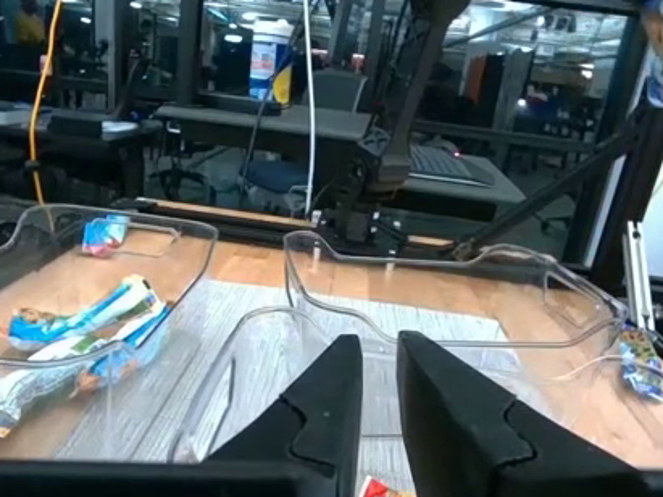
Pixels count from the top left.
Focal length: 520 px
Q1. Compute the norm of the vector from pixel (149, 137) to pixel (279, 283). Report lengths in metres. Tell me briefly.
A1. Between pixel (149, 137) and pixel (279, 283), the distance is 1.654 metres.

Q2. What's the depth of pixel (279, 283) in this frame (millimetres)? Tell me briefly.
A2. Along the camera's viewing axis, pixel (279, 283) is 638 millimetres out.

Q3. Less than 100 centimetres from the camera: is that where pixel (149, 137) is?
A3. no

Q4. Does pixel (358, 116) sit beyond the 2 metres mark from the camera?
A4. no

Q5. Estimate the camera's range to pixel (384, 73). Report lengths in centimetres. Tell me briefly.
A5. The z-distance from the camera to pixel (384, 73) is 69.8 centimetres.

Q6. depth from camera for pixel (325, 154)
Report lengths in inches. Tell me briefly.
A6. The camera sees pixel (325, 154) at a depth of 40.0 inches.

